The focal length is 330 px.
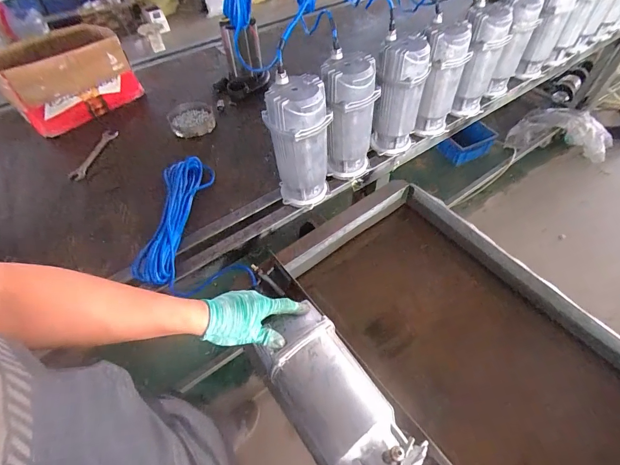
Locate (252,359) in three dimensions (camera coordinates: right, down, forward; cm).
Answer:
(-24.0, 53.5, 143.9)

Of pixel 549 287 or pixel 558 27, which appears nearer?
pixel 549 287

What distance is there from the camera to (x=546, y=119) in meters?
2.129

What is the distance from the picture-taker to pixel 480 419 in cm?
81.3

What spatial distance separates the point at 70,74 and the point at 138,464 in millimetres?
1198

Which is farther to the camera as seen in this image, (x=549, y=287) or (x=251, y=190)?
(x=251, y=190)

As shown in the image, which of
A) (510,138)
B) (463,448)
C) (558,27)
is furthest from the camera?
(510,138)

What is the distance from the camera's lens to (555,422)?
0.722 meters

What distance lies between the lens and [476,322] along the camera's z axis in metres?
0.881

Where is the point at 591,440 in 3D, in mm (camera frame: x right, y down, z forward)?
(573, 422, 669)

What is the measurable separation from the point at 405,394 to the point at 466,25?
987mm

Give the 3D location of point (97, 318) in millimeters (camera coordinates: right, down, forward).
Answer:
(-264, 106, 432)

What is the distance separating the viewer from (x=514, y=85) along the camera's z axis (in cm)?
121.1

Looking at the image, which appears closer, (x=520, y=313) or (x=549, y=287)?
(x=549, y=287)

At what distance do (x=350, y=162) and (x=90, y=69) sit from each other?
951 mm

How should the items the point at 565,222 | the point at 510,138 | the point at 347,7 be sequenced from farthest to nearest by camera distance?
the point at 510,138 → the point at 565,222 → the point at 347,7

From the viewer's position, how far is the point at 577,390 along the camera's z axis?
0.715 m

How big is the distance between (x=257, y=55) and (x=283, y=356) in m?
1.007

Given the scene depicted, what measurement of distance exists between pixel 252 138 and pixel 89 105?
585 mm

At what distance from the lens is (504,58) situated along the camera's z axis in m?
1.030

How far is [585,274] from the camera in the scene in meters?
1.695

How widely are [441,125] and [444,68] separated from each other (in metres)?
0.196

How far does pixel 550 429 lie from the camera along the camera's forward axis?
724mm
